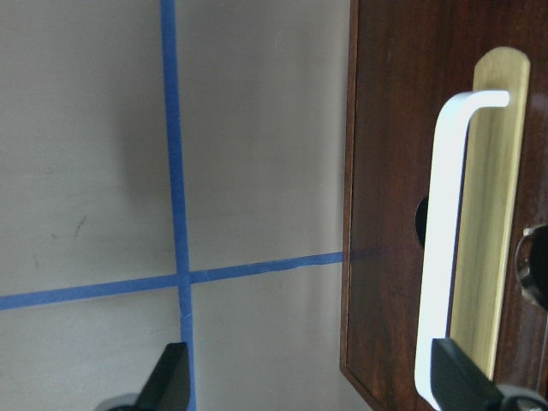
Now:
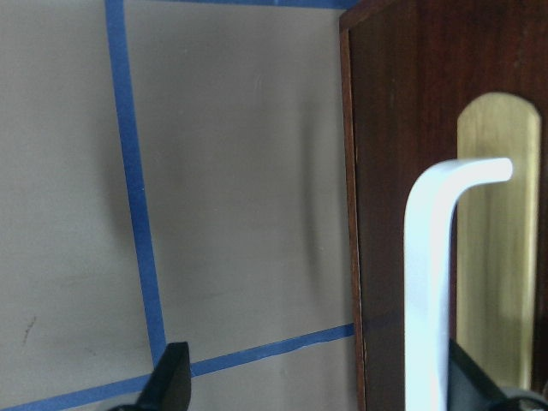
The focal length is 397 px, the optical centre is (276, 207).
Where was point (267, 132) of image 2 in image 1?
[283, 80]
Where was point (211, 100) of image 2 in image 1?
[239, 48]
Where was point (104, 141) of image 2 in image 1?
[149, 75]
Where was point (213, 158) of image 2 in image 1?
[237, 98]
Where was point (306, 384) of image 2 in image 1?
[299, 298]
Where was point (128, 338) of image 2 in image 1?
[158, 242]
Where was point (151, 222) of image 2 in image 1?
[183, 147]
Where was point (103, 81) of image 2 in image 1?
[152, 23]
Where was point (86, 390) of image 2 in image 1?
[121, 282]
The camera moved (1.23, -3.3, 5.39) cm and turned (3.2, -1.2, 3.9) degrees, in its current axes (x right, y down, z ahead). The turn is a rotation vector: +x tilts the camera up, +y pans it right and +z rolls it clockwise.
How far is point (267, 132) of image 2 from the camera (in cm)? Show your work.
In image 1: (283, 80)
Lens distortion: small
Without the rotation = (283, 80) rotated by (-3.2, 1.2, -3.9) degrees = (283, 104)
Disparity in y = 104 - 132 = -28 px
Pixels from centre = 104 - 207 = -103 px
Depth = (focal length * move down - pixels from centre * move ahead) / disparity = (397 * (-3.3) - (-103) * 5.39) / (-28) = (-1310.1 - (-555.17)) / (-28) = -754.93 / (-28) = 27.0 cm
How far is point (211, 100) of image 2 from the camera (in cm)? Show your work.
In image 1: (239, 48)
Lens distortion: small
Without the rotation = (239, 48) rotated by (-3.2, 1.2, -3.9) degrees = (238, 76)
Disparity in x = 238 - 211 = 27 px
Pixels from centre = 238 - 276 = -38 px
Depth = (focal length * move right - pixels from centre * move ahead) / disparity = (397 * 1.23 - (-38) * 5.39) / 27 = (488.31 - (-204.82)) / 27 = 693.13 / 27 = 25.7 cm
